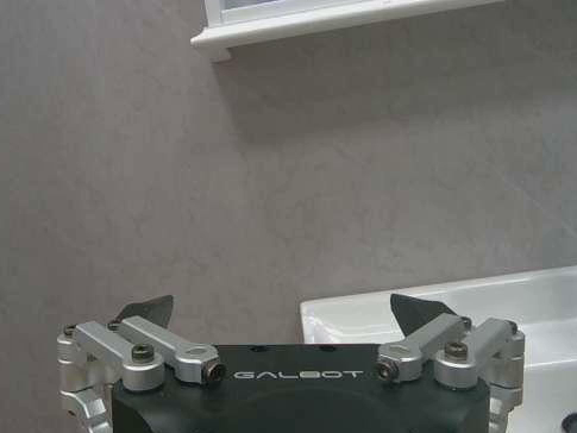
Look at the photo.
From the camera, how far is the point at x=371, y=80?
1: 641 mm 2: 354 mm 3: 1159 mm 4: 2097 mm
1: 641 mm

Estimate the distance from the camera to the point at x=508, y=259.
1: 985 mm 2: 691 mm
2: 691 mm

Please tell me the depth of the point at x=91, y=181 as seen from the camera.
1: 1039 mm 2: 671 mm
2: 671 mm

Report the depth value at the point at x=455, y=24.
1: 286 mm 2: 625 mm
2: 625 mm

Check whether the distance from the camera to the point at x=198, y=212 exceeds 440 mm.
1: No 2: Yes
2: Yes

